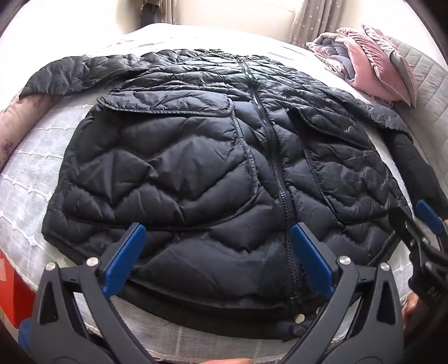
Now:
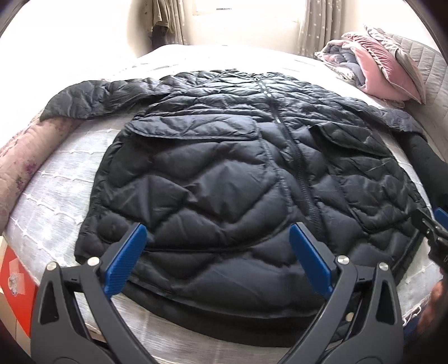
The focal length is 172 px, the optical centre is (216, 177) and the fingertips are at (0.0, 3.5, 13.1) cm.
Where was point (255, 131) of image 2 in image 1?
[227, 108]
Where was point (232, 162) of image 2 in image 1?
[198, 138]
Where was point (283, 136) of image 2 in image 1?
[258, 116]
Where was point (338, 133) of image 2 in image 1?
[317, 118]
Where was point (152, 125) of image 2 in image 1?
[124, 99]
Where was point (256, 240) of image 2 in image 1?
[216, 220]
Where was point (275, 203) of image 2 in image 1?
[240, 182]
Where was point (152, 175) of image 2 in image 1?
[119, 150]
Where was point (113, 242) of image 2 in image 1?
[77, 219]
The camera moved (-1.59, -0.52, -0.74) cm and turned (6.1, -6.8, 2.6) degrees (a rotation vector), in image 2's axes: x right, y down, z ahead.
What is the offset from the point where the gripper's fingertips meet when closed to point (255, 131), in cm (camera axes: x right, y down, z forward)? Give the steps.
Same point in image 1: (227, 108)
Lens distortion: small
Without the rotation = (227, 108) rotated by (-6.1, 6.8, -2.6) degrees = (244, 127)
Parallax in x = 244 − 255 = -11 px
Pixels from centre = 244 − 216 = 28 px
Depth = (focal length × move right − pixels from centre × move ahead) ÷ parallax = (172 × (-1.59) − 28 × (-0.74)) ÷ (-11) = (-273.48 − (-20.72)) ÷ (-11) = -252.76 ÷ (-11) = 23.0 cm
Right of the camera ≈ 5.4 cm
Down from the camera ≈ -6.5 cm
Offset = (right, down, depth) − fingertips = (5.4, -6.5, 23.0) − (0.0, 3.5, 13.1) = (5.4, -10.0, 9.9) cm
Would closing now pinch that exact spot? no
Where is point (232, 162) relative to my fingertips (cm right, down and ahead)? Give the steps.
Same point in image 1: (198, 138)
Lens distortion: small
Without the rotation = (198, 138) rotated by (-6.1, 6.8, -2.6) degrees = (217, 157)
Parallax in x = 217 − 232 = -15 px
Pixels from centre = 217 − 216 = 1 px
Depth = (focal length × move right − pixels from centre × move ahead) ÷ parallax = (172 × (-1.59) − 1 × (-0.74)) ÷ (-15) = (-273.48 − (-0.74)) ÷ (-15) = -272.74 ÷ (-15) = 18.2 cm
Right of the camera = (x − centre x) × depth ÷ focal length = (232 − 216) × 18.2 ÷ 172 = 1.7 cm
Down from the camera = (y − centre y) × depth ÷ focal length = (162 − 177) × 18.2 ÷ 172 = -1.6 cm
Offset = (right, down, depth) − fingertips = (1.7, -1.6, 18.2) − (0.0, 3.5, 13.1) = (1.7, -5.1, 5.1) cm
Would closing now pinch that exact spot? no
